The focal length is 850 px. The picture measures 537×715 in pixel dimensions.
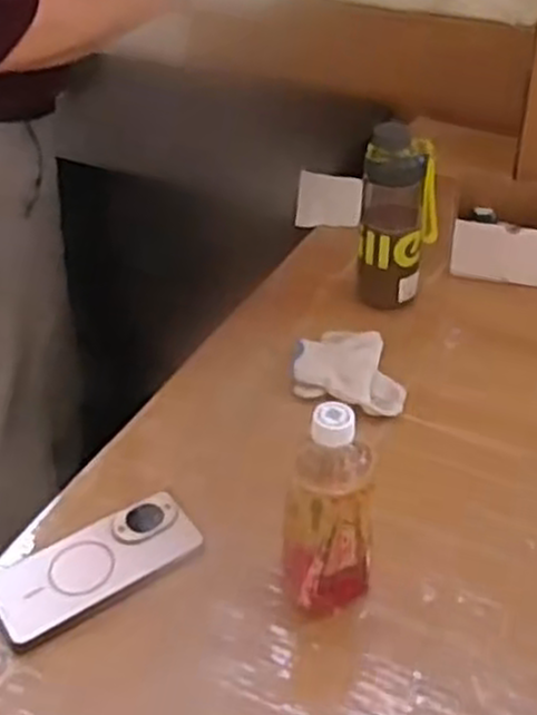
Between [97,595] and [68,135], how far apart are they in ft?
4.30

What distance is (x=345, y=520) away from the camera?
63.1 cm

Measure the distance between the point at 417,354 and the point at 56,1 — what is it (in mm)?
555

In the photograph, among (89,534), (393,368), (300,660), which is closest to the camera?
(300,660)

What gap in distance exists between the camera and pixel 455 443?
83.8 centimetres

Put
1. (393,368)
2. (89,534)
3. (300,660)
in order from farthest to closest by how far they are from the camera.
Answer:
1. (393,368)
2. (89,534)
3. (300,660)

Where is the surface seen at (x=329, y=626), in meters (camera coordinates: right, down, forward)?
(0.050, 0.211, 0.685)

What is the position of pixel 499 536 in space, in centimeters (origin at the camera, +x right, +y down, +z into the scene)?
(20.7, 15.9, 75.0)

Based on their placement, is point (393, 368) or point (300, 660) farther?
point (393, 368)

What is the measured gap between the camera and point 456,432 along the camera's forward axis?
2.792 feet

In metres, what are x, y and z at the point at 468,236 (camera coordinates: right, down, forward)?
(0.255, -0.153, 1.051)

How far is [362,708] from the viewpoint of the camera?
24.94 inches

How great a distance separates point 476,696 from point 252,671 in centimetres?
16.7

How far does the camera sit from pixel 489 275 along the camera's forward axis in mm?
1067

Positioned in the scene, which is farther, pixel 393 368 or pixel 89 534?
pixel 393 368

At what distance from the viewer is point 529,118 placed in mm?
1109

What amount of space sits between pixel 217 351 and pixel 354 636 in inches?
14.87

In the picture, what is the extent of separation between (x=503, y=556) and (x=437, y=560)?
58mm

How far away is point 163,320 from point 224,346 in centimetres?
78.3

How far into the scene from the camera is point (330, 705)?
25.01 inches

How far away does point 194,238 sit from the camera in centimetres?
164.5

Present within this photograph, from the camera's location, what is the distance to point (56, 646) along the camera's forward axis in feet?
2.26
